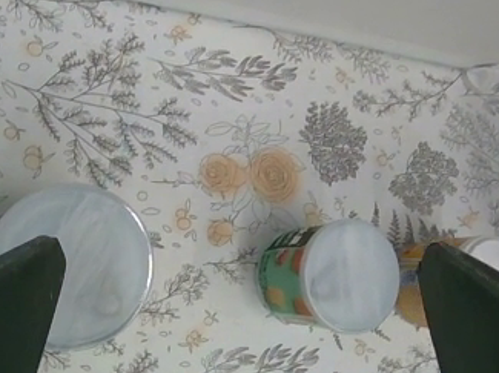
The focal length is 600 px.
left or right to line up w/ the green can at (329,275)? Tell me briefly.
Right, that's it.
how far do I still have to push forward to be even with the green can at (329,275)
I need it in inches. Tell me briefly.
3.9 inches ahead.
